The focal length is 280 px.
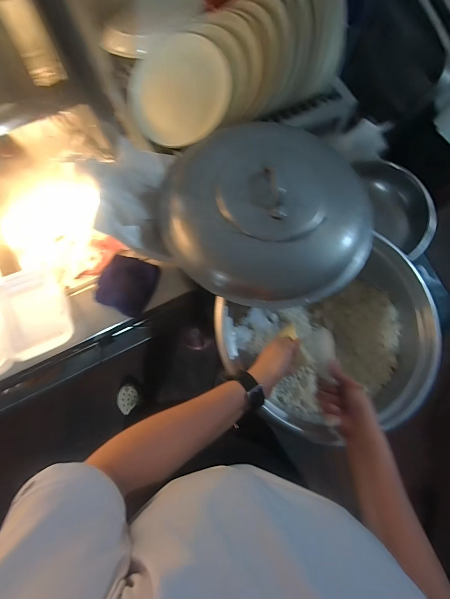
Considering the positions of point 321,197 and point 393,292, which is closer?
point 321,197

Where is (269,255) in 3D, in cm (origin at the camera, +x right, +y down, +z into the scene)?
(8.4, -8.4, 53.1)

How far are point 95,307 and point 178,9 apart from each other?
0.71 metres

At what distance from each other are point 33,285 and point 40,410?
43.77 inches

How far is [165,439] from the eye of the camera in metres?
0.33

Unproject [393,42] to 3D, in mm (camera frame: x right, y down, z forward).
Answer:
(471, -717, 784)

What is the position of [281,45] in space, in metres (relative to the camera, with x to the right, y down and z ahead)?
(0.109, -0.490, 0.542)

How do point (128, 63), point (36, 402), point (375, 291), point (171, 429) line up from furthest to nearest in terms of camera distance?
point (36, 402) → point (128, 63) → point (375, 291) → point (171, 429)

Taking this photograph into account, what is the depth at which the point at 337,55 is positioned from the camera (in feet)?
1.88

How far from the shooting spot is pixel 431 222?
2.199 feet

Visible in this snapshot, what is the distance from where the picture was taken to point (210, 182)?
0.52m

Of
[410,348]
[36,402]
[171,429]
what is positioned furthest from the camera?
[36,402]

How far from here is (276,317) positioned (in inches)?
26.55

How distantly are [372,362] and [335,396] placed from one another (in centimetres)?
19.6

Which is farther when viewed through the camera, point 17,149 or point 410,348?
point 17,149

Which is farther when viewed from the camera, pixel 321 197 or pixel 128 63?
pixel 128 63

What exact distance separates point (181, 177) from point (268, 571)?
0.56m

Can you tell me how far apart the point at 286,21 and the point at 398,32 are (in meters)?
0.47

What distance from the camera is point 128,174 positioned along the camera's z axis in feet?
1.73

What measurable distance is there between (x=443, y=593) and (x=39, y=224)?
1096 millimetres

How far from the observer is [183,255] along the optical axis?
51.3 cm

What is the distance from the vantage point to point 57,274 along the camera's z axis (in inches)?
25.87

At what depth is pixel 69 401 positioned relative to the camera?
145.6 centimetres
